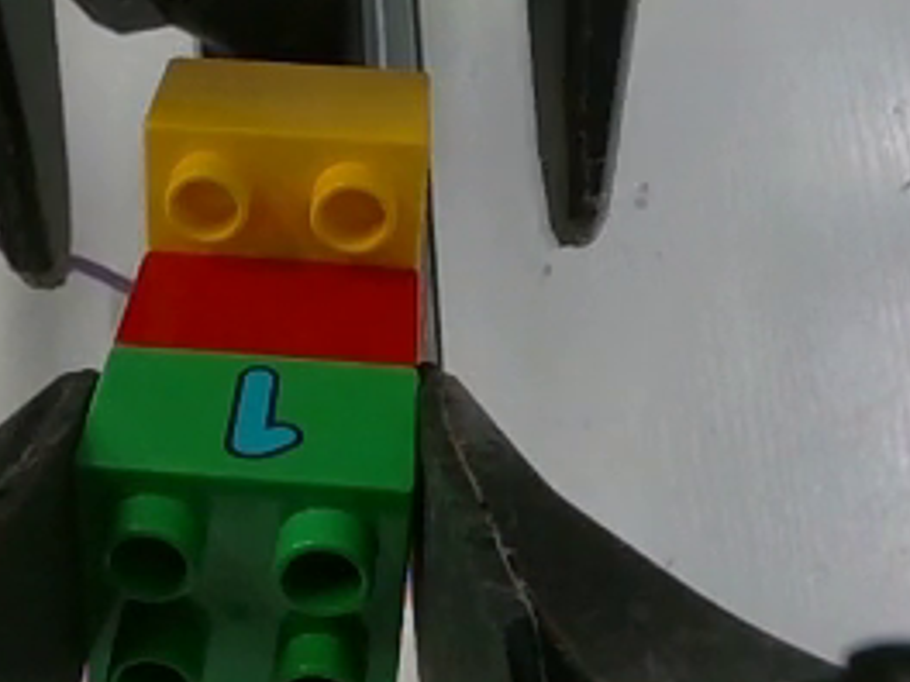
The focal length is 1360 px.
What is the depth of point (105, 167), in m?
0.660
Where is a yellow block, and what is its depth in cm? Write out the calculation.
Pixel: (270, 160)
Edge pixels: (151, 152), (426, 171)
Size in the image = √((426 - 151)² + (171 - 152)²) = 276 px
Physical size ≈ 3.0 cm
Depth = focal length × physical size / size in the image = 1360 × 3.0 / 276 = 14.8 cm
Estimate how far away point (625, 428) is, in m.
0.411
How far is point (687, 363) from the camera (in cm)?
40.3
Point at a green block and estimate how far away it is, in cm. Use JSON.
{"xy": [249, 480], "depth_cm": 12.2}
